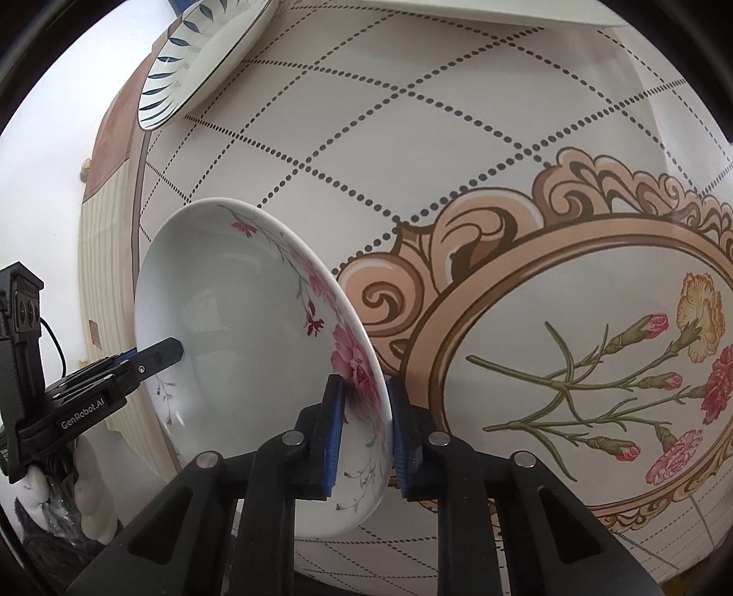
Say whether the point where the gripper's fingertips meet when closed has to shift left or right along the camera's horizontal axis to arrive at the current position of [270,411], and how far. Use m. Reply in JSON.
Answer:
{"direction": "left", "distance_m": 0.061}

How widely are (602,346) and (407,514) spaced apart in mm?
155

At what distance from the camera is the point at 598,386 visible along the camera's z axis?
0.325ft

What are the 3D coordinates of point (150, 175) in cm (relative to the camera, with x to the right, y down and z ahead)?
(-22.6, -14.3, 20.8)

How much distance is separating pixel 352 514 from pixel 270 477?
0.233ft

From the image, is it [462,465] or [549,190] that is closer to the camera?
[462,465]

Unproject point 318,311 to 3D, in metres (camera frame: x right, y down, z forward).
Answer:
(-0.022, 0.000, 0.134)

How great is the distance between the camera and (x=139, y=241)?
0.227 meters

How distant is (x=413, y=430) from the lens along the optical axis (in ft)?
0.270

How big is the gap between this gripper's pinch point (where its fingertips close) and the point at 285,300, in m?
0.062

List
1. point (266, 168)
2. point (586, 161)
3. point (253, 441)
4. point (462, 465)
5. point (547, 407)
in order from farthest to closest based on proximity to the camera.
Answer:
point (253, 441) → point (266, 168) → point (547, 407) → point (586, 161) → point (462, 465)

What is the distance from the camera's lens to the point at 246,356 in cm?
16.7

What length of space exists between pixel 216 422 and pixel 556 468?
8.84 inches

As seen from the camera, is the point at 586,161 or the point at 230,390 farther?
the point at 230,390

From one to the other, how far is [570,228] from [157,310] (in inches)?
9.70

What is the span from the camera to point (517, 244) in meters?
0.107

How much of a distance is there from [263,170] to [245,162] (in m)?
0.020

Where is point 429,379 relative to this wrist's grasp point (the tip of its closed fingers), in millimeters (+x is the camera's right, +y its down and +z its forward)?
(30, -4, 3)

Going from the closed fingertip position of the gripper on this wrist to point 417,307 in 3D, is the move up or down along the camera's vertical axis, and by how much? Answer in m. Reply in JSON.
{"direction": "up", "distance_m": 0.038}

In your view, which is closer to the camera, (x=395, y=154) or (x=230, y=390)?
(x=395, y=154)

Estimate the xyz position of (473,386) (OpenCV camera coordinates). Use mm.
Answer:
(52, 36, 125)

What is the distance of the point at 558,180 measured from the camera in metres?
0.094

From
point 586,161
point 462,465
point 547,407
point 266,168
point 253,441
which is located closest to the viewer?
point 462,465

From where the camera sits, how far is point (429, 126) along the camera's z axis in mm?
111

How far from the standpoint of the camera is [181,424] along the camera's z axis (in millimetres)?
169

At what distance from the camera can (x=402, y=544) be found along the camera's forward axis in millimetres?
159

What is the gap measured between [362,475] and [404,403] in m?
0.044
